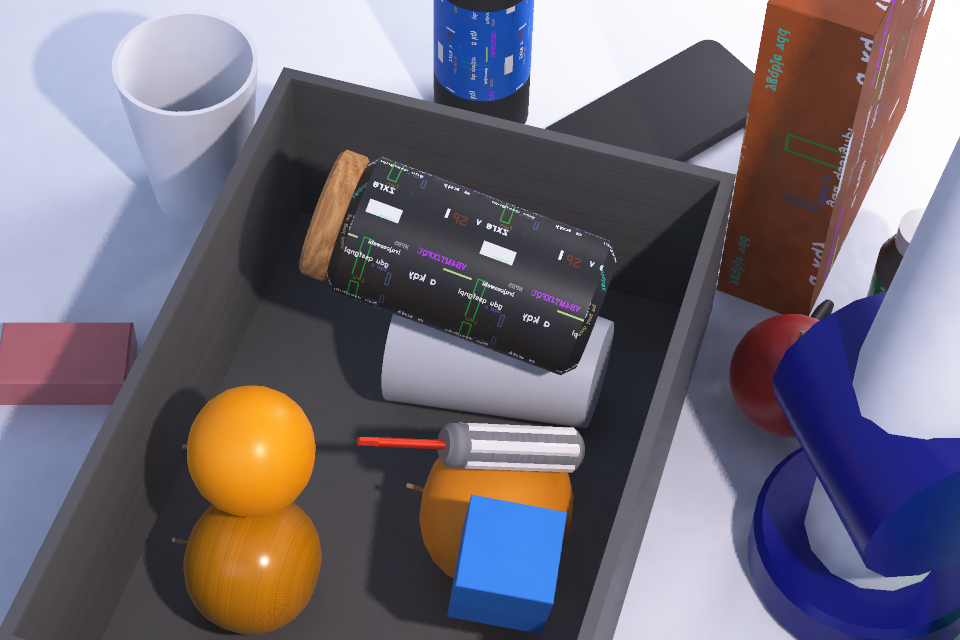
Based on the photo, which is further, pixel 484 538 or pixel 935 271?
pixel 484 538

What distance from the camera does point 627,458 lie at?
1.131 metres

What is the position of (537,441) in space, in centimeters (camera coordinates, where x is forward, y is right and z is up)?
(101.4, 2.9, -6.0)

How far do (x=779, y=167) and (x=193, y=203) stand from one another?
34.9 centimetres

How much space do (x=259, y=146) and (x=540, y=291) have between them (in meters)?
0.196

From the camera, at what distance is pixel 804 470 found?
1.090 meters

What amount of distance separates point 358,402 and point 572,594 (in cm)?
16.9

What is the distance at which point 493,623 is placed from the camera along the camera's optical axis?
3.276 ft

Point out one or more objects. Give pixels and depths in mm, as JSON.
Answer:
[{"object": "phone", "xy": [671, 105], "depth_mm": 1285}, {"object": "cup", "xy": [186, 80], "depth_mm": 1218}]

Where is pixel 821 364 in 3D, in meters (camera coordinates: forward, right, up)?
(0.983, 0.165, -0.021)

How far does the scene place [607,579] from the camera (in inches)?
37.45

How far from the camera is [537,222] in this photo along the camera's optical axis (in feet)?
3.398

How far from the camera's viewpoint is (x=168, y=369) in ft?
3.464

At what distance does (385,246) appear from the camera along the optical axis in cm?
101.8

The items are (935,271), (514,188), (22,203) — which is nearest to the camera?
(935,271)

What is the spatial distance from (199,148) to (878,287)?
1.287 feet

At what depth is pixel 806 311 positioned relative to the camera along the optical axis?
3.886ft

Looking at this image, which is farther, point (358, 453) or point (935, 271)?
point (358, 453)
